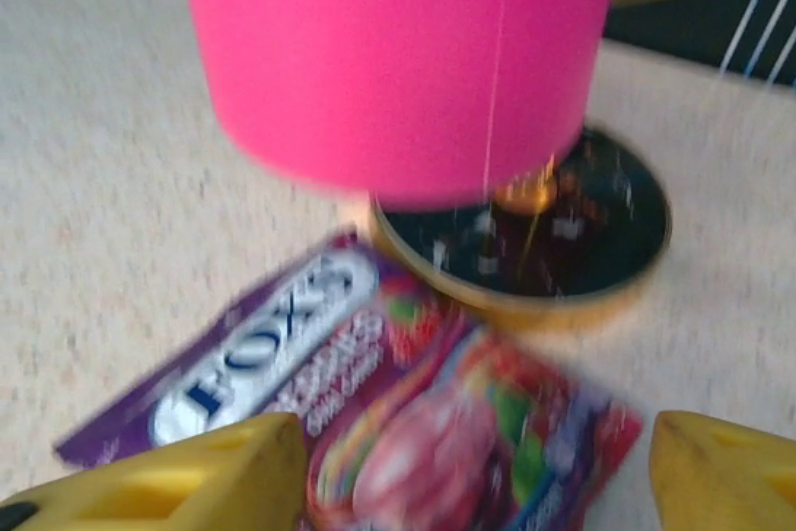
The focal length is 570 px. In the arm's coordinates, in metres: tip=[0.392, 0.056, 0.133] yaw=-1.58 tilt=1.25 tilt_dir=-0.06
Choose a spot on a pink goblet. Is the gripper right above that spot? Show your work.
Pink goblet: at (394, 21)
Where the gripper would land: below the picture
Offset right in the picture: about -0.018 m
Offset up in the picture: about 0.034 m
Picture right, in the arm's axes = (cos(yaw), sin(yaw)) = (cos(-1.58), sin(-1.58)) = (-0.009, -1.000)
Picture up, in the arm's axes = (-sin(yaw), cos(yaw)) = (1.000, -0.009)
Move = offset right * picture right + offset up * picture up = -0.018 * (-0.009, -1.000) + 0.034 * (1.000, -0.009) = (0.034, 0.018) m
Target = tip + move = (0.392, 0.056) + (0.034, 0.018) = (0.426, 0.074) m
Distance to move = sqrt(0.034^2 + 0.018^2) = 0.038 m
Lined up (within 0.02 m)? 0.038 >= 0.02, so no
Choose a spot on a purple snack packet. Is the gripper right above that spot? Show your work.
Purple snack packet: at (423, 444)
Where the gripper would land: below the picture
Offset right in the picture: about -0.005 m
Offset up in the picture: about 0.039 m
Picture right, in the arm's axes = (cos(yaw), sin(yaw)) = (cos(-1.58), sin(-1.58)) = (-0.009, -1.000)
Picture up, in the arm's axes = (-sin(yaw), cos(yaw)) = (1.000, -0.009)
Move = offset right * picture right + offset up * picture up = -0.005 * (-0.009, -1.000) + 0.039 * (1.000, -0.009) = (0.039, 0.005) m
Target = tip + move = (0.392, 0.056) + (0.039, 0.005) = (0.431, 0.061) m
Distance to move = sqrt(0.039^2 + 0.005^2) = 0.039 m
Lined up (within 0.02 m)? 0.039 >= 0.02, so no
